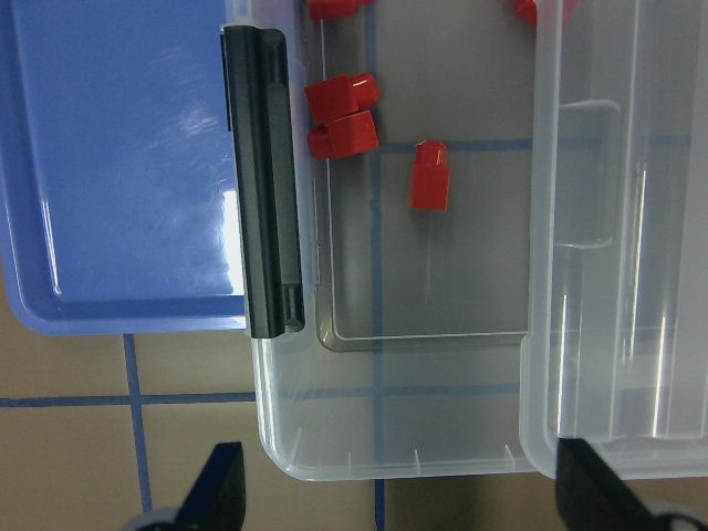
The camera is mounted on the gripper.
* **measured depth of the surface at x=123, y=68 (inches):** 17
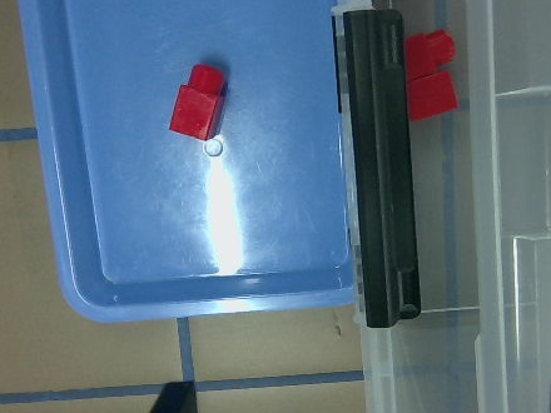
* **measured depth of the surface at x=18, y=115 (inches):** 20
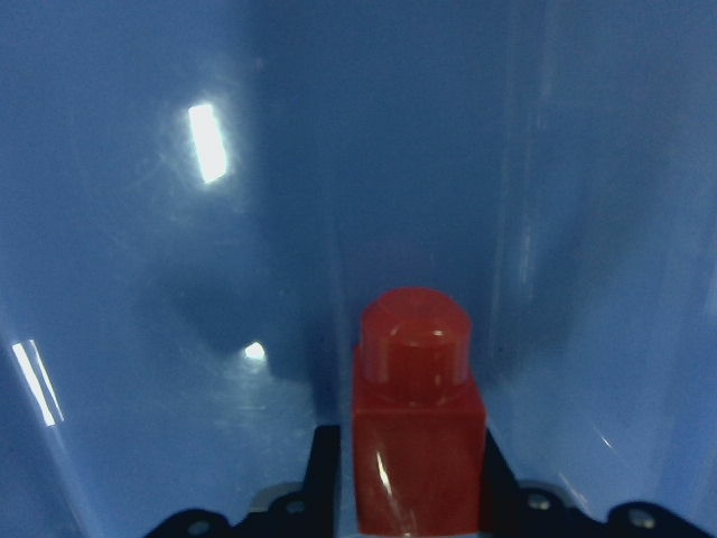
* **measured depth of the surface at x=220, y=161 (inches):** 5
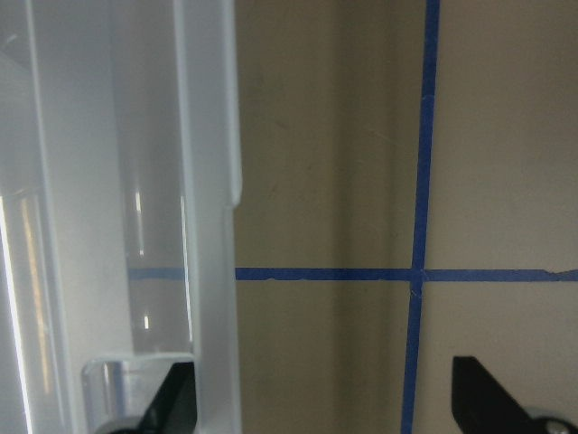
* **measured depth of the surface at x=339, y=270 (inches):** 13
